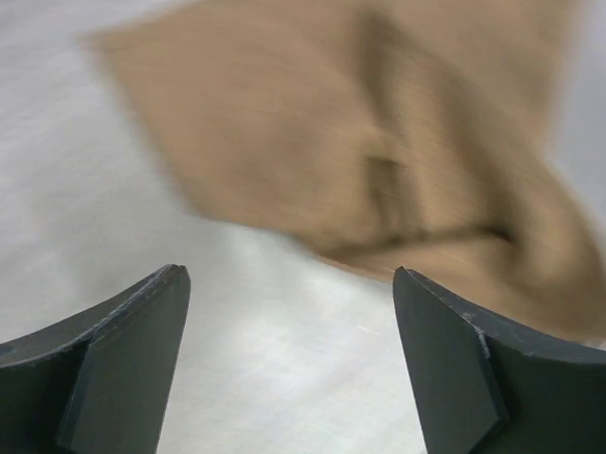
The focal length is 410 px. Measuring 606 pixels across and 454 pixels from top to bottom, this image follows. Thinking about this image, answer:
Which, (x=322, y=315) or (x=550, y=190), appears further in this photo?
(x=322, y=315)

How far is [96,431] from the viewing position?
8.2cm

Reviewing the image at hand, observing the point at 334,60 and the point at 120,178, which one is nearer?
the point at 120,178

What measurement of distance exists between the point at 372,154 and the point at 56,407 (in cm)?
21.2

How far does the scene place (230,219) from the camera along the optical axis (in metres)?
0.26

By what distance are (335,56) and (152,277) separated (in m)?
0.21

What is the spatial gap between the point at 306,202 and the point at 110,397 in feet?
0.65

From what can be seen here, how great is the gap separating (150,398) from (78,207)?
0.539 ft

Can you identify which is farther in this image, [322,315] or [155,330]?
[322,315]

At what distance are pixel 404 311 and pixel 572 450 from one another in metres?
0.08

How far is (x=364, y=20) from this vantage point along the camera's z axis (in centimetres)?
28.4

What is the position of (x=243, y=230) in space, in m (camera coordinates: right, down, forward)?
(-0.038, 0.002, 0.262)

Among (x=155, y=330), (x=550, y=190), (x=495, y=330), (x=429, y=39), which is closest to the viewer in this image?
(x=495, y=330)

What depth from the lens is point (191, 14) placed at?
0.834 ft

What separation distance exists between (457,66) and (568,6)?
4.76 inches

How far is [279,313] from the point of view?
269 millimetres

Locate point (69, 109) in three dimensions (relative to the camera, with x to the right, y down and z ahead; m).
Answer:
(-0.136, -0.069, 0.236)

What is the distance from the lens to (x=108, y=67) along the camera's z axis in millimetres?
242

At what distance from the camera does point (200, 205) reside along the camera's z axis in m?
0.26

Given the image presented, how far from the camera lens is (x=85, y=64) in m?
0.24

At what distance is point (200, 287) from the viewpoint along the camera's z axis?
0.26m

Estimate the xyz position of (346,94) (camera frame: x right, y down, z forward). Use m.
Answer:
(0.028, -0.086, 0.267)

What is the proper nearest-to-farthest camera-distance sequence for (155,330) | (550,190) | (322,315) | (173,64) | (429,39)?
(155,330) < (550,190) < (173,64) < (322,315) < (429,39)
